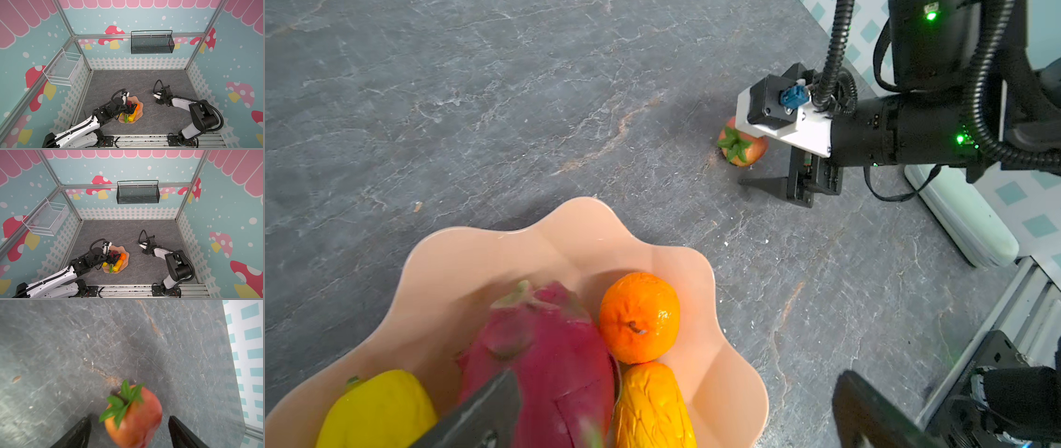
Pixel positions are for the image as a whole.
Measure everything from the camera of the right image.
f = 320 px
Q1. Say whether the arm needs to shift left or right to align with the magenta dragon fruit at pixel (540, 353). Tell me briefly.
A1. Left.

Q2. How far forward must the end effector still travel before its fingertips draw even with the red strawberry at pixel (741, 147)? Answer in mm. A rough figure will do. Tell me briefly.
A2. 286 mm or so.

Q3. Looking at this photo, what's the depth of the orange-yellow gourd at pixel (658, 431)? Answer in mm. A rough figure will do. Tell me briefly.
A3. I'd estimate 185 mm.

Q4. On which side, left or right, of the fingers is the red strawberry at pixel (741, 147)? Tell me briefly.
A4. I'd say right.

Q5. Up or down from the gripper's aim in the wrist cam: how far to the orange-yellow gourd at pixel (658, 431)? Answer in mm. A rough figure will do. Tell me briefly.
A5. 104 mm down in the tool frame.

Q6. Tell me the distance from the viewpoint to the salmon-pink fruit bowl at pixel (559, 211). Answer in mm. A rough figure will do. Tell me briefly.
A6. It's about 229 mm away.

Q7. what's the side-to-side gap from the fingers to the salmon-pink fruit bowl at pixel (559, 211)
Answer in mm. A rough figure will do. Tell me briefly.
A7. 80 mm left or so.

Q8. Depth to the magenta dragon fruit at pixel (540, 353), please. Answer in mm. A rough figure will do. Tell me briefly.
A8. 162 mm, roughly.

